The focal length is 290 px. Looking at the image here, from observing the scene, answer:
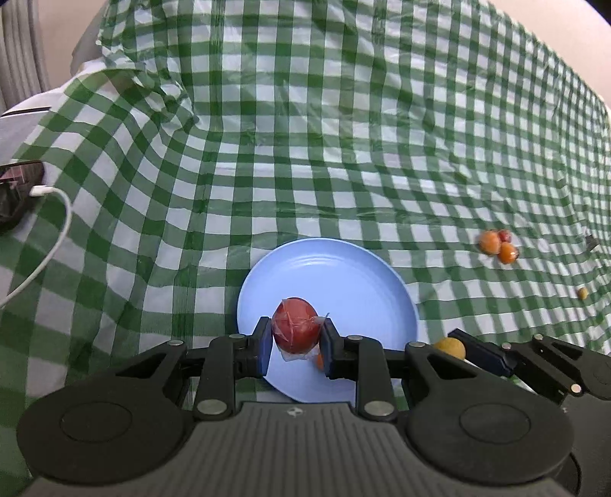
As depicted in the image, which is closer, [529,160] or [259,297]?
[259,297]

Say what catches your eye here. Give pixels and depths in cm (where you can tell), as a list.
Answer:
- phone [15,191]
- white cable [67,217]
- light blue plate [336,275]: 34.2 cm

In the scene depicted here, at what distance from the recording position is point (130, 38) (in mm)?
337

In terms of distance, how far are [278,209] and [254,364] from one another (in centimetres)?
32.1

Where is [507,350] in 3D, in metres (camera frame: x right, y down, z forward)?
(0.137, 0.062, 0.140)

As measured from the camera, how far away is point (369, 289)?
0.336m

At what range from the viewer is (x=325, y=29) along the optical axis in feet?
1.305

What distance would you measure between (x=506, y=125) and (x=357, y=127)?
42.3 centimetres

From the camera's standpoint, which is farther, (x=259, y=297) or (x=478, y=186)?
(x=478, y=186)

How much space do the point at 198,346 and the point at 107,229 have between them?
6.16 inches

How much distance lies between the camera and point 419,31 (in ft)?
1.321

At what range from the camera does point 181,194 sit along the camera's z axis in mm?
374

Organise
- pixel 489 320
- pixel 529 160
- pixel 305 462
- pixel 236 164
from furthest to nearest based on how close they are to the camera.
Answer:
pixel 529 160
pixel 236 164
pixel 489 320
pixel 305 462

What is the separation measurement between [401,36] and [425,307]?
1.659 ft

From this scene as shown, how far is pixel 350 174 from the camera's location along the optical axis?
0.473 metres

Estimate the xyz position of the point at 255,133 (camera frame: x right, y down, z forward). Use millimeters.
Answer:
(-77, -220, 482)

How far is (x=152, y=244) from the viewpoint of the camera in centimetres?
30.4

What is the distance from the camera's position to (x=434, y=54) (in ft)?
1.423
